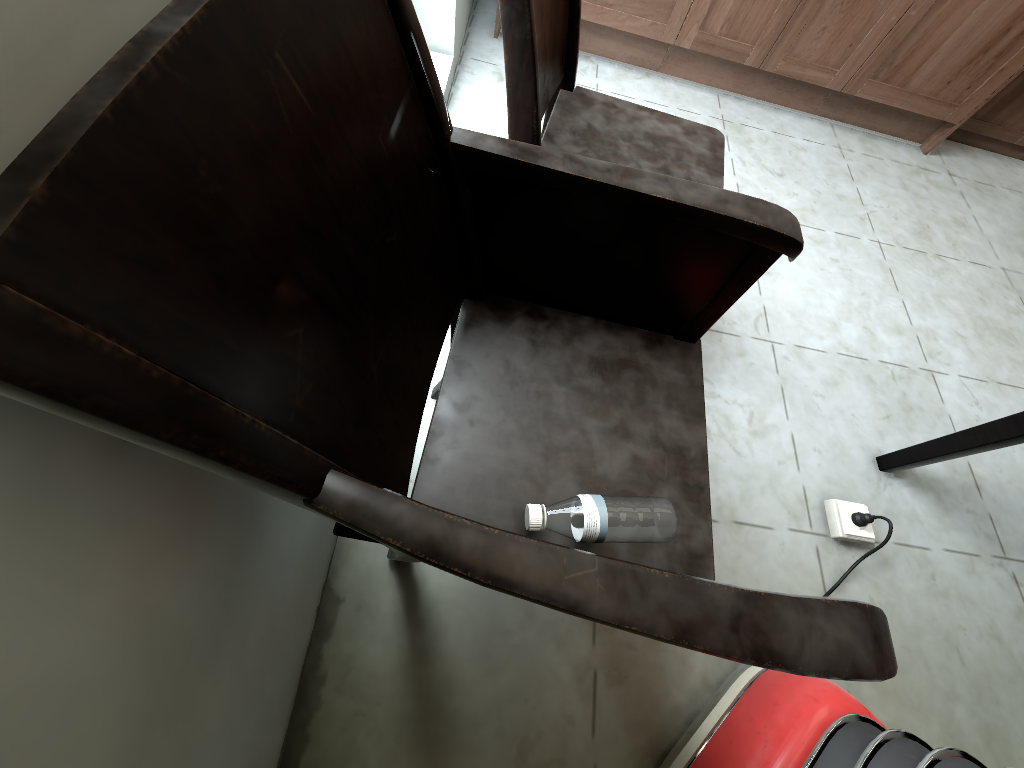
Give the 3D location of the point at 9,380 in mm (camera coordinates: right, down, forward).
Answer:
(-170, -1, 141)

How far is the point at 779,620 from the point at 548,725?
0.73 meters

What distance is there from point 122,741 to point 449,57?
197.5cm

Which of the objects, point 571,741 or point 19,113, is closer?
point 19,113

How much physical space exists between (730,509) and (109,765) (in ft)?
3.85

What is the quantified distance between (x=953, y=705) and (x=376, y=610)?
134.7 centimetres

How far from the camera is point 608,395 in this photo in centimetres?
64.5

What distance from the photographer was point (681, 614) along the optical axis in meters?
0.30

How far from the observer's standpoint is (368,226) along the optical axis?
36.4 centimetres

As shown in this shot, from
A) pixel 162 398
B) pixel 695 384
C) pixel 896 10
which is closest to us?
pixel 162 398

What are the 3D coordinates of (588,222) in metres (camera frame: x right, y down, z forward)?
(0.102, -0.214, 0.554)

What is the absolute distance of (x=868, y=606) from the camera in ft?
1.10

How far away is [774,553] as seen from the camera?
3.480 ft

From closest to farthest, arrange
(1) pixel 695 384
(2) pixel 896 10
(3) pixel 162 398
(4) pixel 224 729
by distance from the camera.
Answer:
(3) pixel 162 398
(4) pixel 224 729
(1) pixel 695 384
(2) pixel 896 10

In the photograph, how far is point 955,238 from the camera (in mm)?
1808

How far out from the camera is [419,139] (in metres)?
0.43

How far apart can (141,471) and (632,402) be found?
572 millimetres

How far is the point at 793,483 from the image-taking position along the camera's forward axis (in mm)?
1157

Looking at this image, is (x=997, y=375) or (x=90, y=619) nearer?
(x=90, y=619)

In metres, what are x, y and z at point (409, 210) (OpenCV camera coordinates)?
(-0.106, -0.180, 0.433)

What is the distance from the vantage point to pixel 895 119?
201.5cm

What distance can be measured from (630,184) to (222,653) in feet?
2.35

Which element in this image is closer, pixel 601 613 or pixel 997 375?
pixel 601 613
